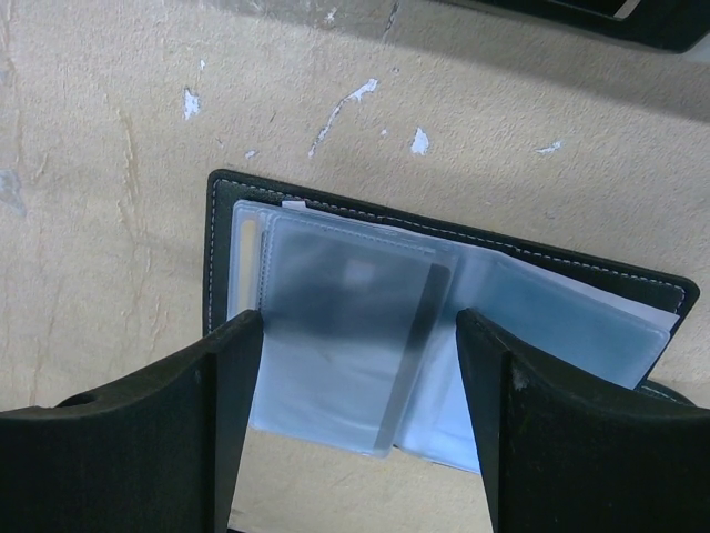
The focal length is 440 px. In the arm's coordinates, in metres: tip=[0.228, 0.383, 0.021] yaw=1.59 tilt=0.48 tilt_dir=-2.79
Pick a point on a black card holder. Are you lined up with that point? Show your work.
Black card holder: at (669, 293)
Going straight down, the gripper lands at: (359, 318)
Gap right in the picture ≈ 0.098 m
Gap up in the picture ≈ 0.013 m
Picture right, in the arm's axes = (cos(yaw), sin(yaw)) = (cos(1.59), sin(1.59)) = (-0.019, 1.000)
Picture up, in the arm's axes = (-sin(yaw), cos(yaw)) = (-1.000, -0.019)
Move = gap right × picture right + gap up × picture up = 0.098 × (-0.019, 1.000) + 0.013 × (-1.000, -0.019) = (-0.015, 0.098) m
Goal = tip + move = (0.228, 0.383) + (-0.015, 0.098) = (0.213, 0.481) m
Length of the move = √((-0.015)² + 0.098²) = 0.099 m
Lined up (within 0.02 m)? 0.099 ≥ 0.02, so no
